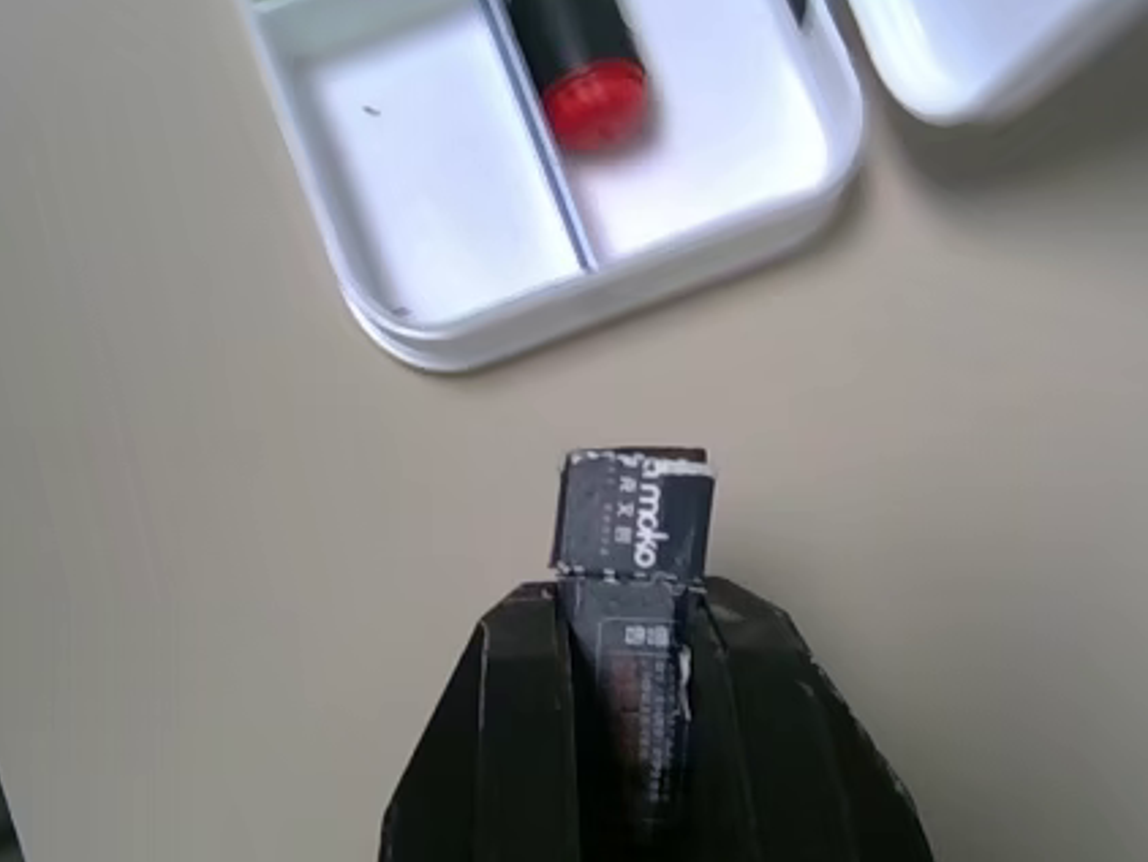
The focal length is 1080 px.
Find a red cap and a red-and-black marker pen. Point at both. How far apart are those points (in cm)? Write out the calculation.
Red cap: at (594, 107), depth ≈ 16.8 cm
Red-and-black marker pen: at (564, 6), depth ≈ 16.8 cm
Difference in the image plane ≈ 1.7 cm
Depth difference = 16.8 - 16.8 = 0.0 cm
Total distance = sqrt(difference in the image plane^2 + depth difference^2) = sqrt(1.7^2 + 0.0^2) = 1.7 cm
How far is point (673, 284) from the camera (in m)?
0.178
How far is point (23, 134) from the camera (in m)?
0.192
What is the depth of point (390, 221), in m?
0.183
